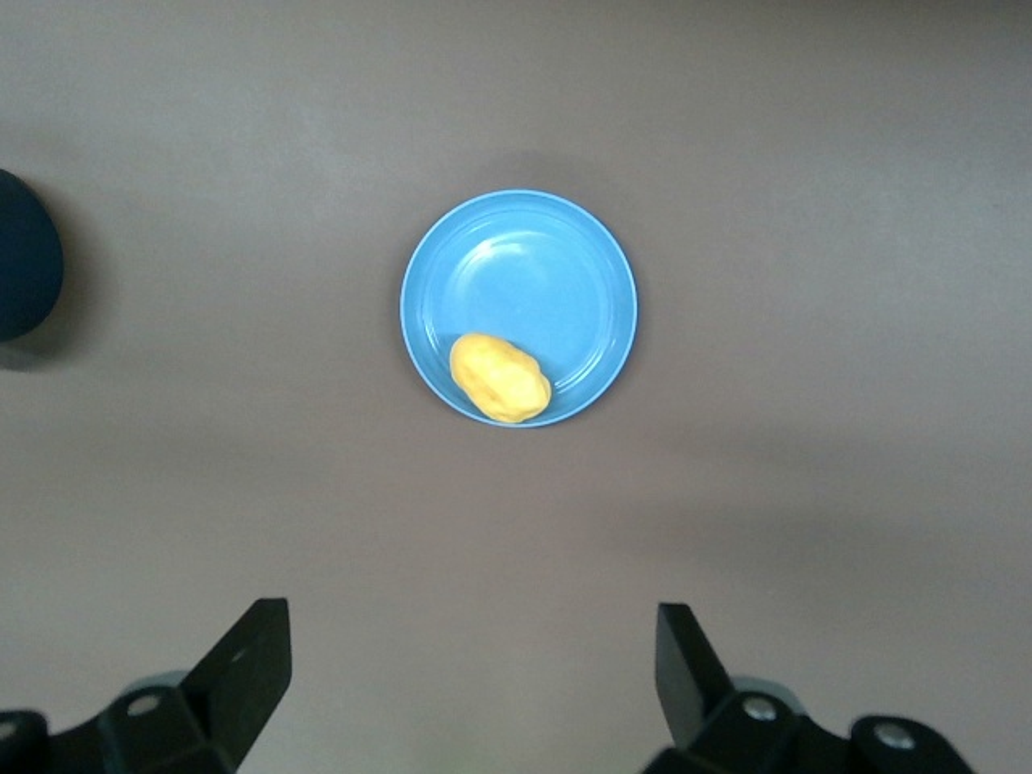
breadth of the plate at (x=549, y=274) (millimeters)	199
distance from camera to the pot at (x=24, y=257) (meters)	0.520
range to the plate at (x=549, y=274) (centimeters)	53.3
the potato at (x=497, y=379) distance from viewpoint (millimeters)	505
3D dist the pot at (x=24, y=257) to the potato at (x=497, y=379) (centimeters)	41.2
